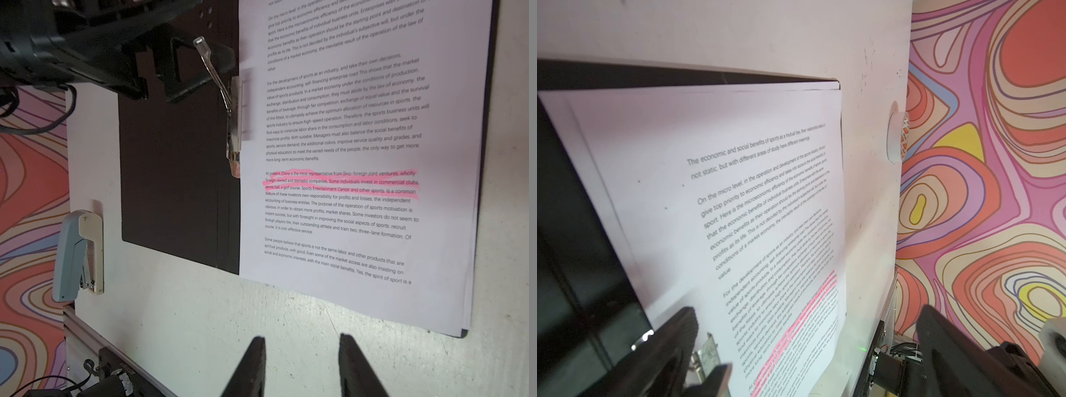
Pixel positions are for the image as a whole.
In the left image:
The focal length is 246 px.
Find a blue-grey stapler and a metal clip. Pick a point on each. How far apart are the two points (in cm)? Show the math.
Blue-grey stapler: at (75, 252), depth ≈ 43.0 cm
Metal clip: at (232, 105), depth ≈ 27.2 cm
Gap across the image ≈ 36.6 cm
Depth gap = 43.0 - 27.2 = 15.8 cm
Total distance = √(gap across the image² + depth gap²) = √(36.6² + 15.8²) = 39.9 cm
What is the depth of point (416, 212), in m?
0.19
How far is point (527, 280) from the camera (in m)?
0.16
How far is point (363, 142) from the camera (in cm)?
20.5
